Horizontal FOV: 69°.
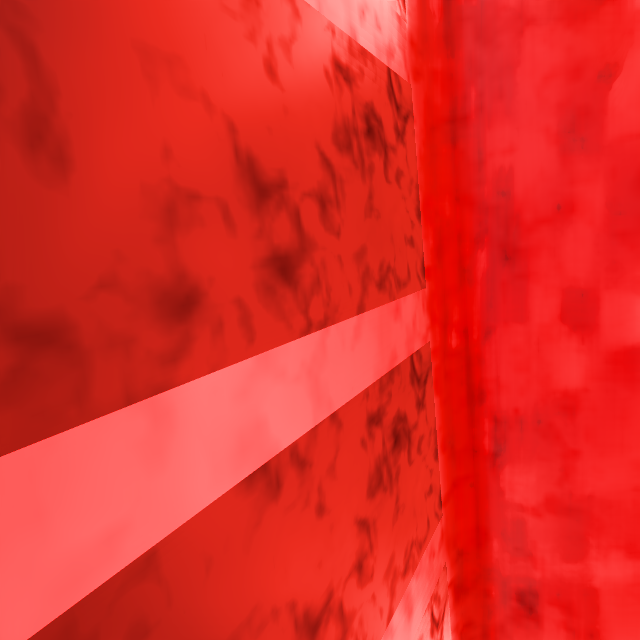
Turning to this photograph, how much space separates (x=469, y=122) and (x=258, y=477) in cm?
31.1

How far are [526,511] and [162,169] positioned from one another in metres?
0.393

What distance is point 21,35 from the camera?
4.07 inches

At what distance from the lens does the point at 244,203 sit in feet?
0.557

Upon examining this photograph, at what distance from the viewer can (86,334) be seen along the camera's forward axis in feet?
0.379

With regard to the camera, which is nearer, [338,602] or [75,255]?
[75,255]

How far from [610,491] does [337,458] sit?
0.845 feet

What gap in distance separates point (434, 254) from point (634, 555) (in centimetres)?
27.7

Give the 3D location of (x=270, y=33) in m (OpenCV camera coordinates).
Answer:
(-0.020, -0.115, 0.186)

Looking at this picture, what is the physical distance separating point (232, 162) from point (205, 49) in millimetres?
36

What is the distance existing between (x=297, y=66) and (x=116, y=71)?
101 millimetres

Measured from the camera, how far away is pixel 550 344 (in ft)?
1.175

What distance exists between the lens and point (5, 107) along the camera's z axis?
10.0 centimetres

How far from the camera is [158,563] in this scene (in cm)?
13.3

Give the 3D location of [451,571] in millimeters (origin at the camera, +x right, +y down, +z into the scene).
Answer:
(113, 216, 398)

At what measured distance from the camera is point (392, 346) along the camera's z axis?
0.294 metres

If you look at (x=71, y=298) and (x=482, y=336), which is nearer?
(x=71, y=298)

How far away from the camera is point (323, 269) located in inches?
8.64

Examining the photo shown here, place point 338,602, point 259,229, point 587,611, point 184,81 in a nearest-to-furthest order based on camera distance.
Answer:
1. point 184,81
2. point 259,229
3. point 338,602
4. point 587,611

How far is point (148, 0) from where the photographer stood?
5.28 inches

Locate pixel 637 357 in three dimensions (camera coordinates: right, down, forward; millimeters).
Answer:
(227, 27, 332)

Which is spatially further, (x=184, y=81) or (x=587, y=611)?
(x=587, y=611)

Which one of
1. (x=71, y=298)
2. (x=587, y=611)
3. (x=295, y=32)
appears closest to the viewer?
(x=71, y=298)
